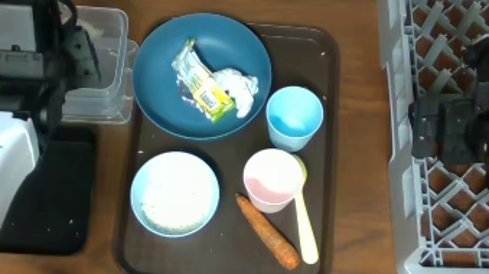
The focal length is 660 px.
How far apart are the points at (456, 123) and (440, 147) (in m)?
0.03
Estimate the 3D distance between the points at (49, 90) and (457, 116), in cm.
40.6
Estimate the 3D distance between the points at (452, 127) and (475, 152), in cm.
3.3
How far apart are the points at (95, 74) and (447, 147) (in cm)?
39.4
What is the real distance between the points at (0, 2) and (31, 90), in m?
0.09
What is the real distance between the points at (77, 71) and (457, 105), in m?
0.42
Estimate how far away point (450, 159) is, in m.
0.68
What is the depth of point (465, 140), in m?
0.68
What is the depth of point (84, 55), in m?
0.75
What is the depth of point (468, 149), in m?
0.68
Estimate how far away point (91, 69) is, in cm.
75.8
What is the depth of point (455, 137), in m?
0.67
